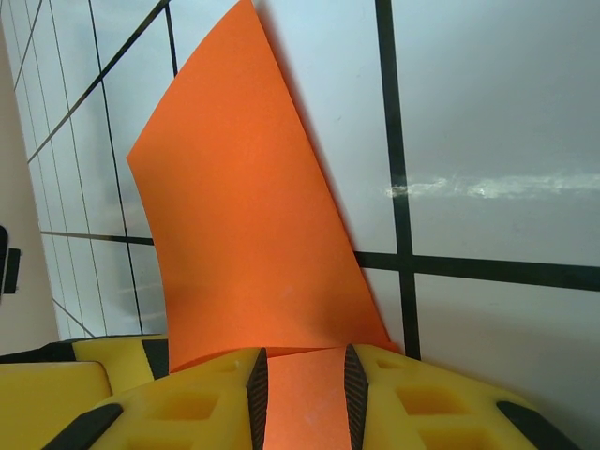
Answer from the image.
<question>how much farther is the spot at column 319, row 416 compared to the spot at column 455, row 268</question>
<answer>29 millimetres.</answer>
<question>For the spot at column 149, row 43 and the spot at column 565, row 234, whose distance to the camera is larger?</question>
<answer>The spot at column 149, row 43.</answer>
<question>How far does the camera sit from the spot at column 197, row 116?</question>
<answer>127 millimetres.</answer>
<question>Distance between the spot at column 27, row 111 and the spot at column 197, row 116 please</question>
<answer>462 millimetres.</answer>
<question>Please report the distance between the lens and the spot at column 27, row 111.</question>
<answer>457 millimetres.</answer>
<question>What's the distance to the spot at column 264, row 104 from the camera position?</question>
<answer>104 millimetres.</answer>
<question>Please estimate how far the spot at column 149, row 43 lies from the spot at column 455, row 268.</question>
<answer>161 millimetres.</answer>
